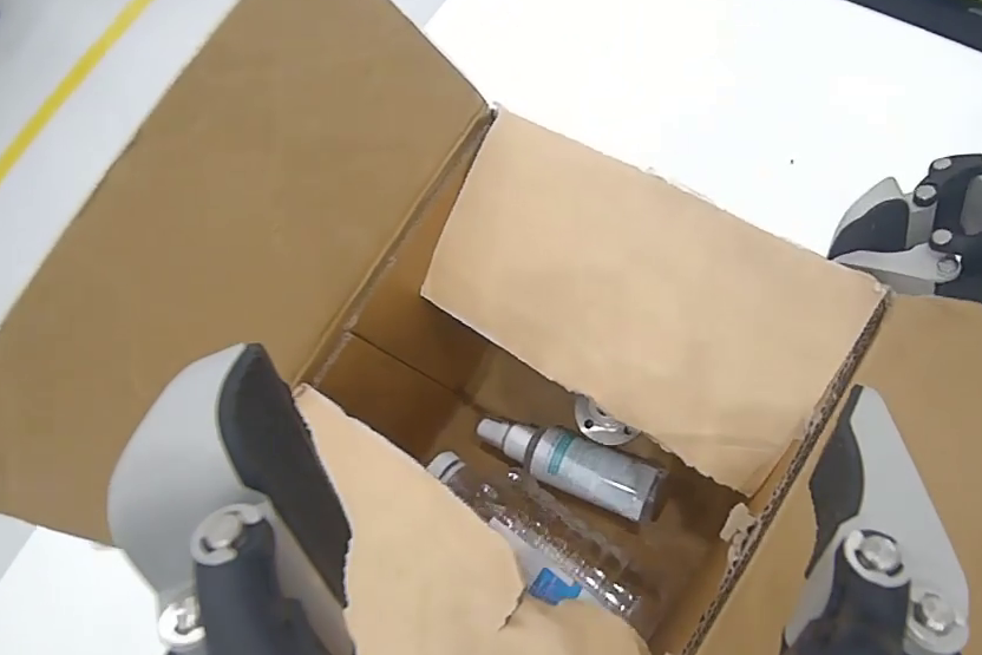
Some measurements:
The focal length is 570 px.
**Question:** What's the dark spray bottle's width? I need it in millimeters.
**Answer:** I'd estimate 41mm.

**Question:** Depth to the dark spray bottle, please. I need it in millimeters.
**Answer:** The depth is 380mm.

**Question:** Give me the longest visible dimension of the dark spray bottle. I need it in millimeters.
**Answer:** close to 141mm

